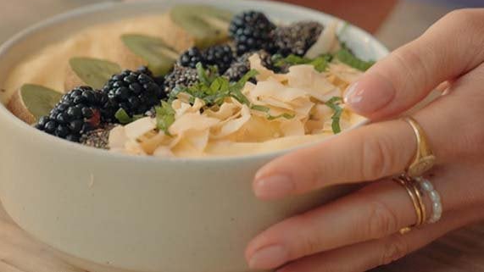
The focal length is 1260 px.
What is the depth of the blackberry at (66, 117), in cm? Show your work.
Edges: (55, 136), (101, 90)
True size ≈ 2.0 cm
Apparent size = √((101 − 55)² + (136 − 90)²) = 65 px
Distance from the camera = focal length × true size ÷ apparent size = 1260 × 2.0 ÷ 65 = 38.8 cm
